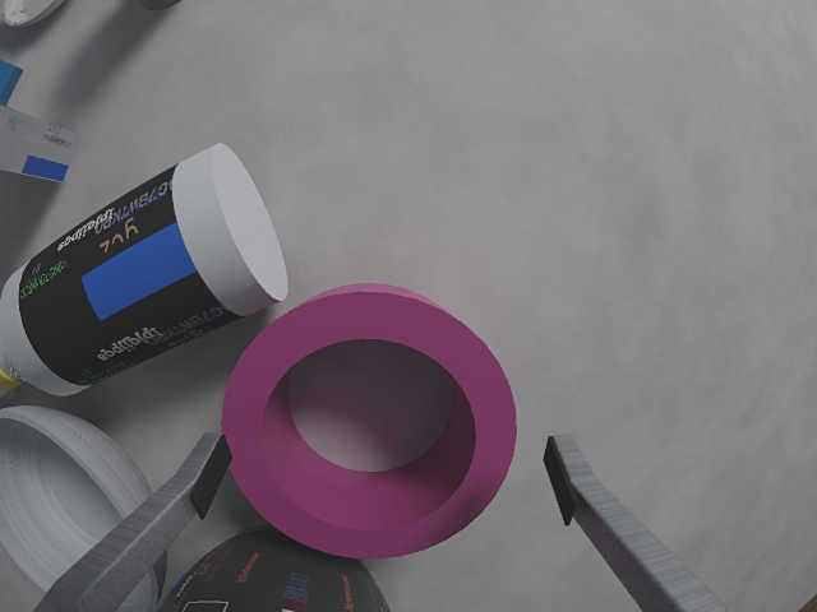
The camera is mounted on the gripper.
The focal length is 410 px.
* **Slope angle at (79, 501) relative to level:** 0 deg
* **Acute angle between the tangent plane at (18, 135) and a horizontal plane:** 90 deg
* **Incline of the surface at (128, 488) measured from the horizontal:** 77 deg
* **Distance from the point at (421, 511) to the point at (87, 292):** 145 mm
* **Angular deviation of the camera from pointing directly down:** 8 deg
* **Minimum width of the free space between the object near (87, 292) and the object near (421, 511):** 4 mm
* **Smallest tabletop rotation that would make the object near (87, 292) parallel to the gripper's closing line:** 20 deg
